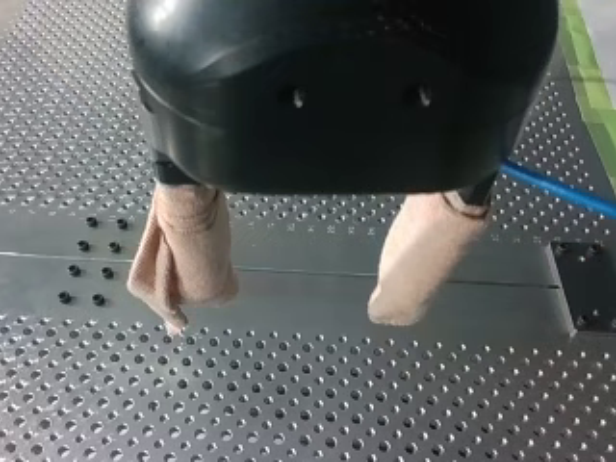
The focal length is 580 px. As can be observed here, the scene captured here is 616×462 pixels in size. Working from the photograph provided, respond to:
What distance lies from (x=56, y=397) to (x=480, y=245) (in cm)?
40.4

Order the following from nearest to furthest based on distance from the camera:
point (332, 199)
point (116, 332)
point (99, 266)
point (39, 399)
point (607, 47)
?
point (39, 399) → point (116, 332) → point (99, 266) → point (332, 199) → point (607, 47)

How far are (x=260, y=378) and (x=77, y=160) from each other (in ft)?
1.076

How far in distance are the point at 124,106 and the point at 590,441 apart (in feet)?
1.910

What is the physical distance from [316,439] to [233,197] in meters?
0.266

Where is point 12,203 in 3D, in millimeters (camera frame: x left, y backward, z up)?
(301, -584, 29)

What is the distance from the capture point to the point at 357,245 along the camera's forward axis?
56.9 cm

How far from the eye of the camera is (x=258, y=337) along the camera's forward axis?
1.631 feet

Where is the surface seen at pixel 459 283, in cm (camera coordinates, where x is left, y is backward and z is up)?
(-13.9, -54.6, -4.9)

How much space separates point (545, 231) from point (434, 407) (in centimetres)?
23.0

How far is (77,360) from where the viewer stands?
0.474 m

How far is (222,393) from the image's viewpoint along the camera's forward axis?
0.463 m

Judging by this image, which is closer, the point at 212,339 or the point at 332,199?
the point at 212,339

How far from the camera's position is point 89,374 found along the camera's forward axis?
1.532 feet

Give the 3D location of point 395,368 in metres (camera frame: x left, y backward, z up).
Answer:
(-0.072, -0.486, -0.114)

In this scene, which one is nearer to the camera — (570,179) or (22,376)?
(22,376)

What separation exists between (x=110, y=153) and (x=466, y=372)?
431mm

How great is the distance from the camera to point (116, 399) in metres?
0.454

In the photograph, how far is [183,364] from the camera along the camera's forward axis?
0.477 meters

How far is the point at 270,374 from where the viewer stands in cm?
47.6

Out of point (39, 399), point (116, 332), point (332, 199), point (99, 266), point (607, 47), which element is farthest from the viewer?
point (607, 47)

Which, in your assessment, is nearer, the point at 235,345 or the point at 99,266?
the point at 235,345

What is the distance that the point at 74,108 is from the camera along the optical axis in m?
0.684
